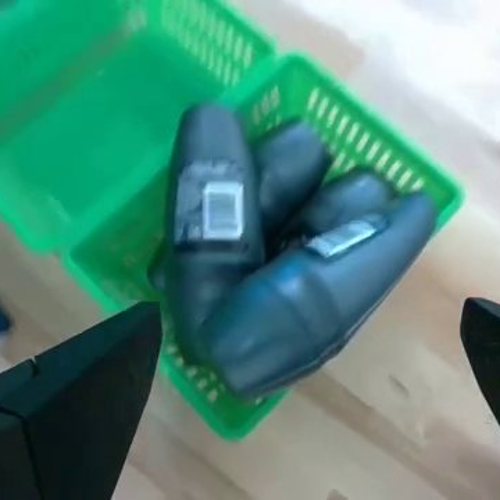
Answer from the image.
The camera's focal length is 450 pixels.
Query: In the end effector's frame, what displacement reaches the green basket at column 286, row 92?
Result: 0.8 cm to the left / 5.0 cm up / 15.6 cm forward
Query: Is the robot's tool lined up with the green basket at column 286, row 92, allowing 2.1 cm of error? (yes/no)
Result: No
